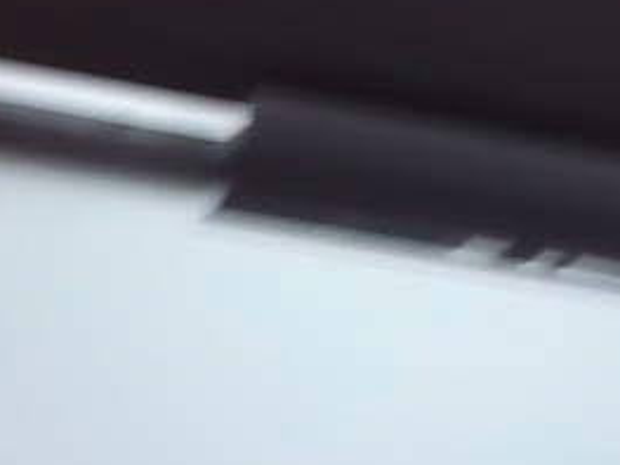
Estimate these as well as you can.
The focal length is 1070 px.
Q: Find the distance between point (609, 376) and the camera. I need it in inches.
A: 22.4 inches
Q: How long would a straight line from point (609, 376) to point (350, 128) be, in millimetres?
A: 265 millimetres
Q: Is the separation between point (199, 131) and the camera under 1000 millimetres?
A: yes
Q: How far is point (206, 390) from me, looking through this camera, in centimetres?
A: 50.8 centimetres
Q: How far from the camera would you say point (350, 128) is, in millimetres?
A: 741 millimetres
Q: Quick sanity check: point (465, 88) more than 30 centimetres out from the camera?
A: yes
